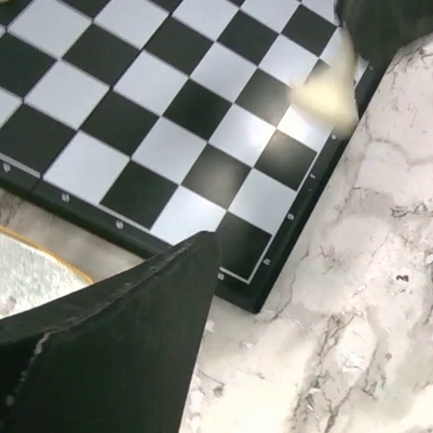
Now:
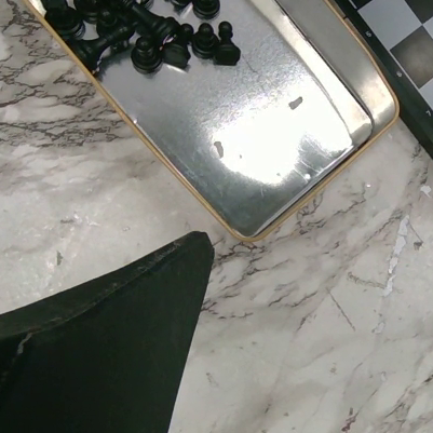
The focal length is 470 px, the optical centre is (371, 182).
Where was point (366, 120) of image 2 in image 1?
hidden
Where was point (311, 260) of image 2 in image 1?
out of view
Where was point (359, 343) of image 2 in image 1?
out of view
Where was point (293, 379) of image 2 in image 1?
out of view
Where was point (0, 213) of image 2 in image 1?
out of view
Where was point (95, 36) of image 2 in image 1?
out of view
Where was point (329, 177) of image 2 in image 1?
hidden
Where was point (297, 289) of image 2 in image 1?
out of view
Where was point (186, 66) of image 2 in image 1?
out of view
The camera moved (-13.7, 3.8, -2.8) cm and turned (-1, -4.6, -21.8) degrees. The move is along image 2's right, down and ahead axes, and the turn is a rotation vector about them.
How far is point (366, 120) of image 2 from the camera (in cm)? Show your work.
In image 1: hidden, so can't triangulate
Estimated depth ≈ 30.6 cm
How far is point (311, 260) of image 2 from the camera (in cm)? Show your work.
In image 1: out of view, so can't triangulate
Estimated depth ≈ 28.8 cm
